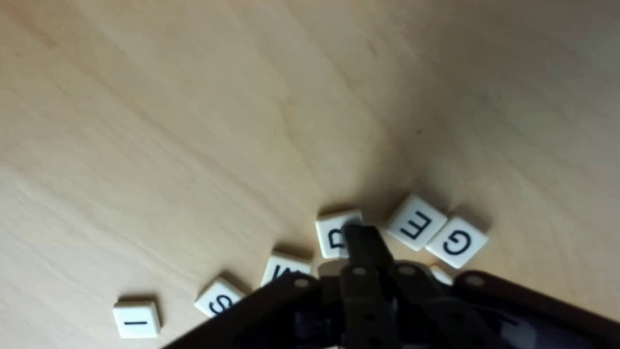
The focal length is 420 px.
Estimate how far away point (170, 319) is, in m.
0.194
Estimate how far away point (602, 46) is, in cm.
14.1
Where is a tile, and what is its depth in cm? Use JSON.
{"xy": [458, 241], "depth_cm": 16.9}
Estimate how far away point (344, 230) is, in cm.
16.3
